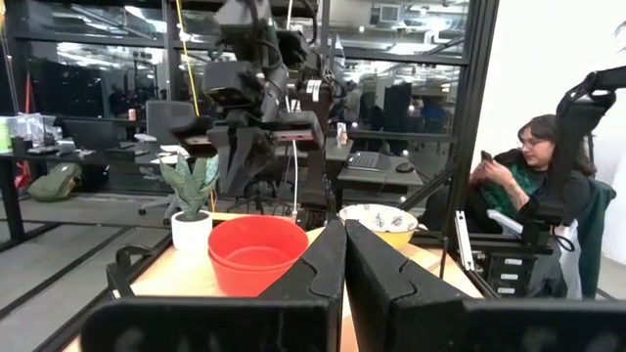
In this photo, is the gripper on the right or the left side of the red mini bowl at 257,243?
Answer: right
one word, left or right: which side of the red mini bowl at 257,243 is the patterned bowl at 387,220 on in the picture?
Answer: right
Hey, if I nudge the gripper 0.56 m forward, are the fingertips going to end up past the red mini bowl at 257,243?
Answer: yep
